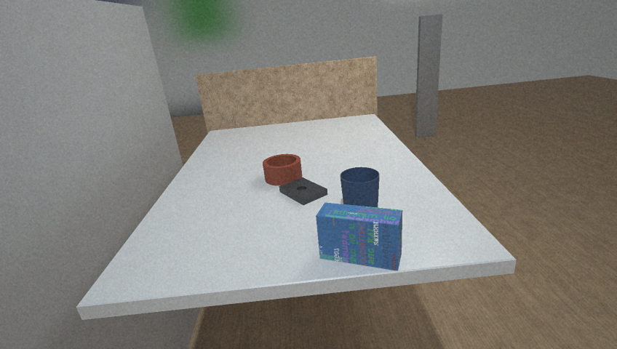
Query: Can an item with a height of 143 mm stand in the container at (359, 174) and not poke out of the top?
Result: No
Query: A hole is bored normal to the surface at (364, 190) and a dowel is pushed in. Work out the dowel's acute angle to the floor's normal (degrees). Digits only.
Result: 87
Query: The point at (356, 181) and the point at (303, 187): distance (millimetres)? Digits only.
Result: 158
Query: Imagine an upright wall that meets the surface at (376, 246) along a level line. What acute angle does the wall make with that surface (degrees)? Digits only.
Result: 0
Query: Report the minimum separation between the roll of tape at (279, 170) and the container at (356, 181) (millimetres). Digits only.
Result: 198
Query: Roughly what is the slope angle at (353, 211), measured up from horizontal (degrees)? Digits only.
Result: 0
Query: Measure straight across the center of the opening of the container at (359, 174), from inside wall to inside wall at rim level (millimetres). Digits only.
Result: 71
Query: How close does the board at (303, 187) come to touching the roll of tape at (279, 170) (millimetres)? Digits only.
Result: 15
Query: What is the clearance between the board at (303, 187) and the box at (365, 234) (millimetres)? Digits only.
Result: 156
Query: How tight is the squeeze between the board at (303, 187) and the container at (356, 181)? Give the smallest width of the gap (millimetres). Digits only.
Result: 89
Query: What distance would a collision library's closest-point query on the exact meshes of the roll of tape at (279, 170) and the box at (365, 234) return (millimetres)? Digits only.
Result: 275
